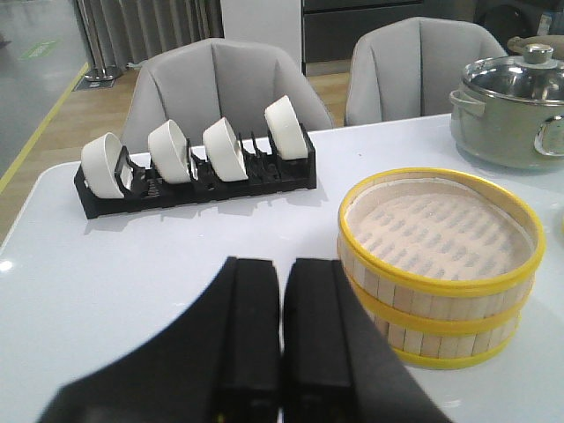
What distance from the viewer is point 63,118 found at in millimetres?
3211

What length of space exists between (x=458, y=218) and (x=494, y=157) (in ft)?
1.004

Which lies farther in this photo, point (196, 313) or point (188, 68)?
point (188, 68)

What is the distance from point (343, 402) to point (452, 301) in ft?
1.258

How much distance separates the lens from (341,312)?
3.52 inches

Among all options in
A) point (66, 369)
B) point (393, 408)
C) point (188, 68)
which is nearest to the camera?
point (393, 408)

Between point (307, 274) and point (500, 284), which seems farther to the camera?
point (500, 284)

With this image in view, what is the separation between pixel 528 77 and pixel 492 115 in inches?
4.40

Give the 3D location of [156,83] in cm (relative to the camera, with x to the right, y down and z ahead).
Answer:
(-29.4, -25.4, 101.1)

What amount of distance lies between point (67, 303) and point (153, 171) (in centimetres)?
30.5

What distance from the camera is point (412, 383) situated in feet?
0.234

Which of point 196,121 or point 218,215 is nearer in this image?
point 218,215

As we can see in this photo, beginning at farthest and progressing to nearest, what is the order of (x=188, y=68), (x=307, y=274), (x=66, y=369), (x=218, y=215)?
(x=188, y=68) > (x=218, y=215) > (x=66, y=369) > (x=307, y=274)

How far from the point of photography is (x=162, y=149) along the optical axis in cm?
72.3

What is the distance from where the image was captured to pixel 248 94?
106.6 cm

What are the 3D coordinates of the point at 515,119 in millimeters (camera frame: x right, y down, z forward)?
(390, -122, 731)

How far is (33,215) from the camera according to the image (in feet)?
2.500

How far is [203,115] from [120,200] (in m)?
0.389

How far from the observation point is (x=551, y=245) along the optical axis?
2.067ft

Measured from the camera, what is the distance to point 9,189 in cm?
239.2

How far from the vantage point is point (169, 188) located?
761 mm

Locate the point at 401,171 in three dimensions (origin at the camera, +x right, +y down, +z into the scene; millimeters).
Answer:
(160, -28, 583)

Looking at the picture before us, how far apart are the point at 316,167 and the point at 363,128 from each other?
7.91 inches
